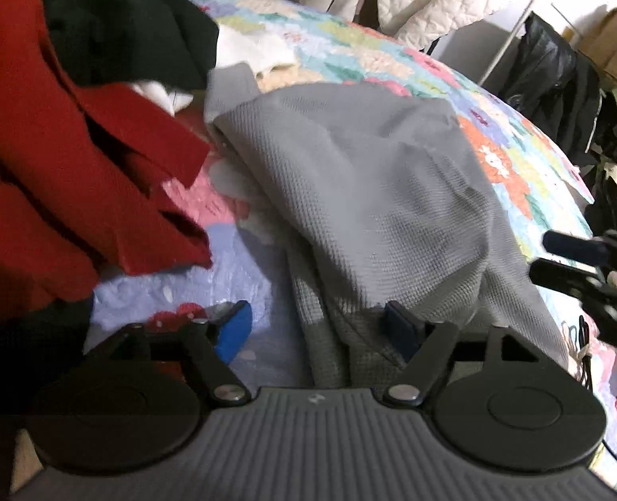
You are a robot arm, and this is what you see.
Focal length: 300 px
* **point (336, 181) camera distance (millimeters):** 200
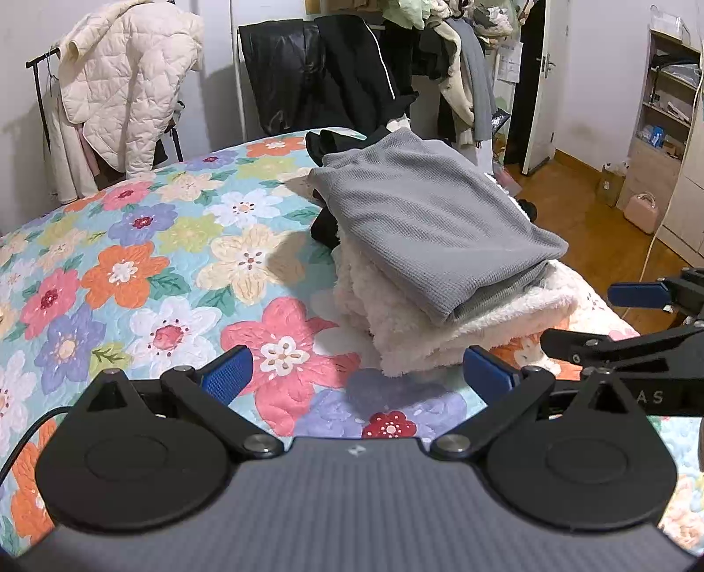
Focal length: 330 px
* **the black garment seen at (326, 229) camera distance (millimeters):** 471
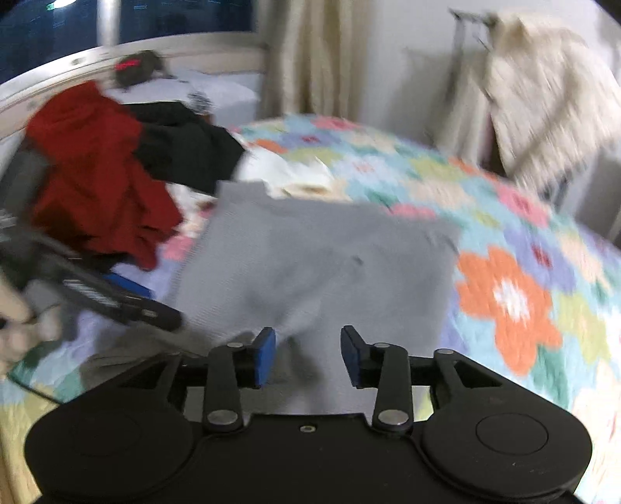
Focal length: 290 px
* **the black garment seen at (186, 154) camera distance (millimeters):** 329
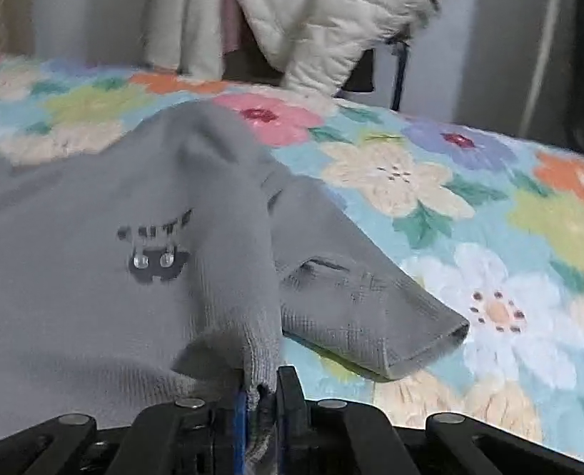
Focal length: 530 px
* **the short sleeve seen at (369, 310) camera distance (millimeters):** 311
